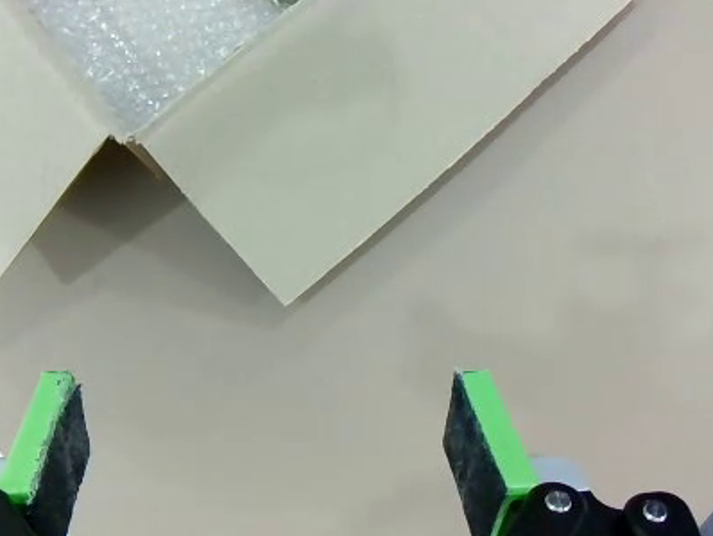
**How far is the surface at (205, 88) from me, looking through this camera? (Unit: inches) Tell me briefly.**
The distance from the camera to the surface at (205, 88) is 11.1 inches.

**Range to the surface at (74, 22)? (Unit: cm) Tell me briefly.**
In this image, the depth of the surface at (74, 22) is roughly 36.2 centimeters.

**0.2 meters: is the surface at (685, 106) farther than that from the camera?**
yes

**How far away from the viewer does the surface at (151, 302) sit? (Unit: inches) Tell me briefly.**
Measured from the camera, the surface at (151, 302) is 14.5 inches away.

